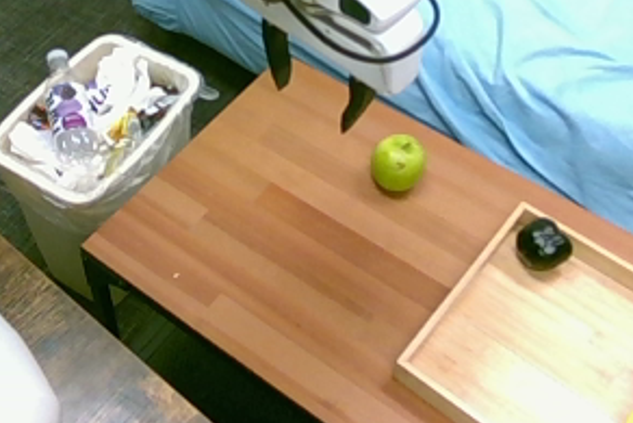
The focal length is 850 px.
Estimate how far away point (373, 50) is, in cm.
74.0
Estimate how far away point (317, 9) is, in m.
0.773
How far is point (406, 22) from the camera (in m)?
0.717
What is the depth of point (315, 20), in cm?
78.1
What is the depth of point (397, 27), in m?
0.712
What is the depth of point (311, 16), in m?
0.783
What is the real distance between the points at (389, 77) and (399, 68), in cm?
1.2
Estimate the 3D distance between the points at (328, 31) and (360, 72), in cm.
4.9
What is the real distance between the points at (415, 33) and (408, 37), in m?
0.009
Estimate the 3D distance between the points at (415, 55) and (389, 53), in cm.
3.8
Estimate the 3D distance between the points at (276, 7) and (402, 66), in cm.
14.3
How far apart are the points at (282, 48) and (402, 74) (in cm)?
15.4
